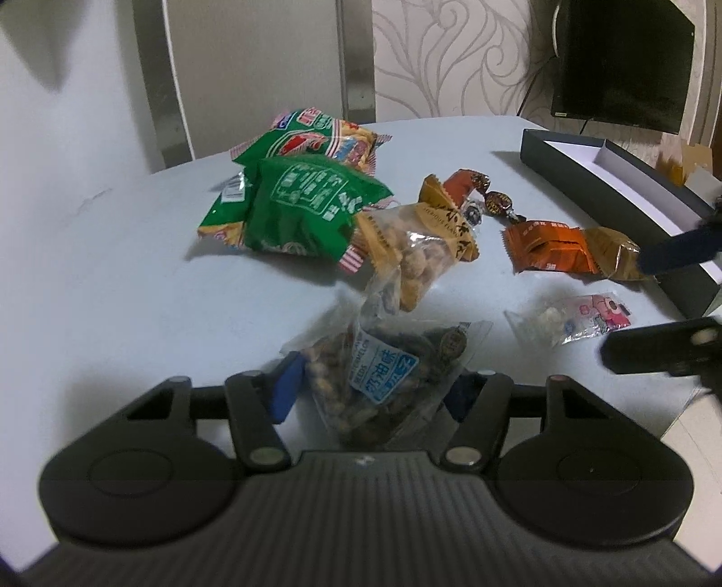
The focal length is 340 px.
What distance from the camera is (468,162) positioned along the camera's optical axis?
13.90 inches

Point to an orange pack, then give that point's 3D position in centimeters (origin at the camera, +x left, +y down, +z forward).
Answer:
[551,249], at (-12.5, -2.3, 20.1)

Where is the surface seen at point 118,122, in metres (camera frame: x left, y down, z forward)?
(0.427, -0.276, 0.413)

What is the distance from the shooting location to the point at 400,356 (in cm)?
12.1

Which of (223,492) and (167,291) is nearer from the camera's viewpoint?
(223,492)

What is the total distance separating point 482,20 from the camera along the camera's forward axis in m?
0.498

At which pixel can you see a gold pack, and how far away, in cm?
(618,253), 18.6 cm

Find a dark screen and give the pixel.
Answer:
(618, 59)

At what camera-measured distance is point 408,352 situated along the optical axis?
12.3 centimetres

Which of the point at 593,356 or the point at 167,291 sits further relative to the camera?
the point at 167,291

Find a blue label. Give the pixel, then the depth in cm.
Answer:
[384,370], 12.2 cm

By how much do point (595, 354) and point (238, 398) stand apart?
0.599 feet

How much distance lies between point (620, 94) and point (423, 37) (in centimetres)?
60.3

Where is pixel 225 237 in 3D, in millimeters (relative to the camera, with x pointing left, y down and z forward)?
(97, -31, 217)

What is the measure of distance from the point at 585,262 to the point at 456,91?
55.2cm

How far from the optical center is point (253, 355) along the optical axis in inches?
6.66

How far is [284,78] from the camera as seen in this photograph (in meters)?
0.451

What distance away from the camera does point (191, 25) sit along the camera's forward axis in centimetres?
33.8

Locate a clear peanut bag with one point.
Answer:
(420, 253)

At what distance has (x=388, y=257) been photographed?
0.178 metres

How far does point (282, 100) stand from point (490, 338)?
48.8cm

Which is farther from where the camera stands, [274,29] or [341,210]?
[274,29]
